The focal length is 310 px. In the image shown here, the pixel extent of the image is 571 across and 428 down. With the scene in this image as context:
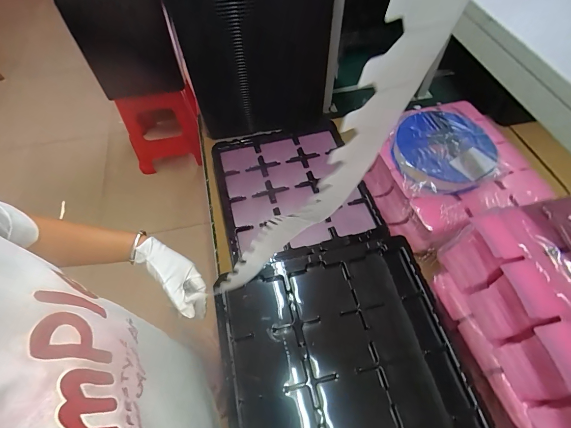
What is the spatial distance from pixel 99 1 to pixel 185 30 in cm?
60.8

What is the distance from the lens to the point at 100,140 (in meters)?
1.763

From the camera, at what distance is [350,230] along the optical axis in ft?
2.231

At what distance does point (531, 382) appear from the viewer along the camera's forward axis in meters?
0.434

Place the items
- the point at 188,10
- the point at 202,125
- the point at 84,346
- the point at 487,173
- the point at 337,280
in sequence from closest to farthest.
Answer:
the point at 84,346
the point at 337,280
the point at 487,173
the point at 188,10
the point at 202,125

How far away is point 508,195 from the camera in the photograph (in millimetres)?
638

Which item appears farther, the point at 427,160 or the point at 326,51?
the point at 326,51

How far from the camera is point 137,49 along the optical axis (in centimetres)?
119.7

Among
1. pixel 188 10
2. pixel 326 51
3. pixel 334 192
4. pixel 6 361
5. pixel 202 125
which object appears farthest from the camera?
pixel 202 125

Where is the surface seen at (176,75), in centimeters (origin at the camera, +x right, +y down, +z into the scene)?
(-45.7, -58.1, 131.7)

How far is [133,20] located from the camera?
45.18 inches

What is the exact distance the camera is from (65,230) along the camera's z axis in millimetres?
470

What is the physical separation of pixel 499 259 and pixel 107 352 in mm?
476

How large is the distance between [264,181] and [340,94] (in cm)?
46.0

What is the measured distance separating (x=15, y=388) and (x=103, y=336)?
75 mm

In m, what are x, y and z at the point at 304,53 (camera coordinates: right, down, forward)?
(0.050, -0.413, 0.807)

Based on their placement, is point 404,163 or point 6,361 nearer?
point 6,361

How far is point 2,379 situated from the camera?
0.612ft

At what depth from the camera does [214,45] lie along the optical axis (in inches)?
30.34

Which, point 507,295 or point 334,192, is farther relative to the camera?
point 507,295

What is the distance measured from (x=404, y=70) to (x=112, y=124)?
2.046 m

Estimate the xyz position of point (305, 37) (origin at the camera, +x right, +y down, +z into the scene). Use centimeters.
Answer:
(4.8, -42.8, 76.0)

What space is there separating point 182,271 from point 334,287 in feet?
0.855
